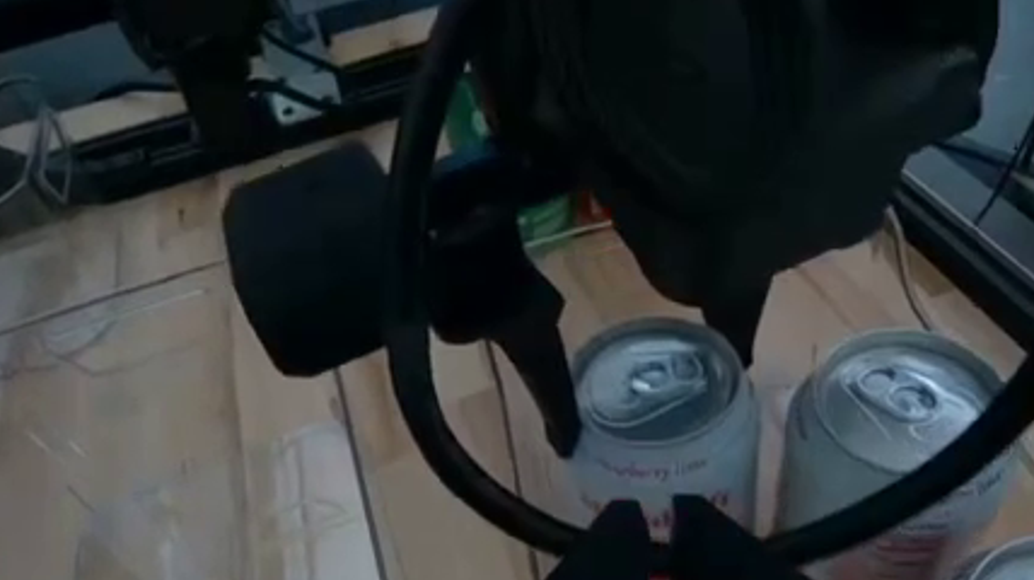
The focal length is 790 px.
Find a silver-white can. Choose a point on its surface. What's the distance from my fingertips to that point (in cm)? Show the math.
Where the fingertips would meet: at (635, 528), depth: about 10.9 cm
Silver-white can: at (663, 387), depth: about 23.7 cm
Ahead = object depth - fingertip depth = 23.7 - 10.9 = 12.8 cm
Right of the fingertips: about 2.1 cm
Down from the fingertips: about -2.1 cm
Distance = sqrt(ahead^2 + right^2 + down^2) = sqrt(12.8^2 + 2.1^2 + (-2.1)^2) = 13.1 cm
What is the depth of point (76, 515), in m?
0.40
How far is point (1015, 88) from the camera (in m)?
1.92
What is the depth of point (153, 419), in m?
0.43
